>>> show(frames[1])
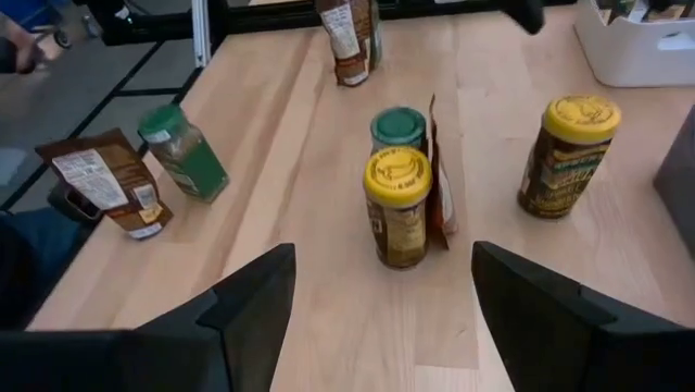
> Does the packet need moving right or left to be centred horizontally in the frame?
right
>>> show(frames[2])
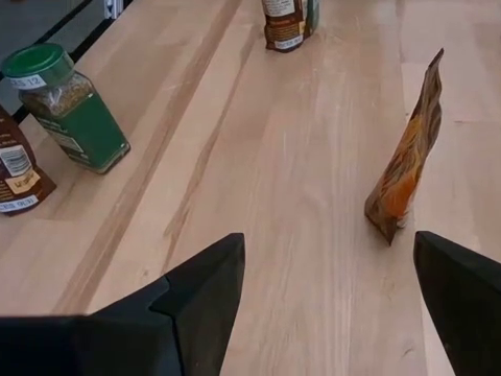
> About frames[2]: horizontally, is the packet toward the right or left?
right
